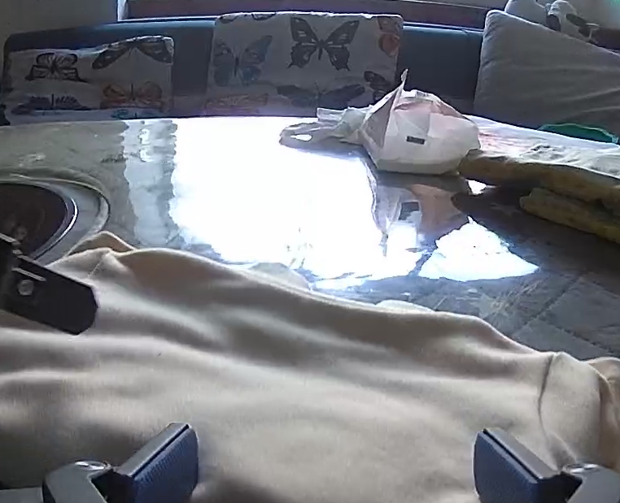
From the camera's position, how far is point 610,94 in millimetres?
1839

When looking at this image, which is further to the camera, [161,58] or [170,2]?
[170,2]

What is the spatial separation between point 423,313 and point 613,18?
2708mm

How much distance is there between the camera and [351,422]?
0.593 ft

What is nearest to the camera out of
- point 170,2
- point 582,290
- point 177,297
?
point 177,297

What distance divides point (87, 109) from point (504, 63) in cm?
138.4

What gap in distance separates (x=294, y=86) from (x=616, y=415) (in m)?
1.813

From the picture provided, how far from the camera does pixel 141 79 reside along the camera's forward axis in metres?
1.895

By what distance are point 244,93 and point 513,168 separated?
1565 millimetres

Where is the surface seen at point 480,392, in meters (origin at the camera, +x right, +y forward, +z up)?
(0.058, 0.196, -0.048)

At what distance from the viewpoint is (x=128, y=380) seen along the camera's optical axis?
18.2 cm

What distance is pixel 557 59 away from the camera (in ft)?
6.134

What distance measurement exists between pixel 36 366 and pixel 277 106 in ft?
5.879

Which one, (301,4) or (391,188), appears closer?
(391,188)

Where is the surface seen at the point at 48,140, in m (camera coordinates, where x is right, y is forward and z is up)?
(-0.291, 0.623, 0.127)

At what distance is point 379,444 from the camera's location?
0.171m

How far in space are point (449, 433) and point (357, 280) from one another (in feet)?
0.539

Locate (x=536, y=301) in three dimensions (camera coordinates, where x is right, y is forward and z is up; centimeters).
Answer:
(12.5, 31.7, -2.7)

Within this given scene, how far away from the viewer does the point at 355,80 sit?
189.8 centimetres

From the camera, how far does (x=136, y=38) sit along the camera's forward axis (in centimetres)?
187.8

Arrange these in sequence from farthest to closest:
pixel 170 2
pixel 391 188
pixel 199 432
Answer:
pixel 170 2 > pixel 391 188 > pixel 199 432

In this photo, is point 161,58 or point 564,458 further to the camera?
point 161,58

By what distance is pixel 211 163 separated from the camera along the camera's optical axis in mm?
535
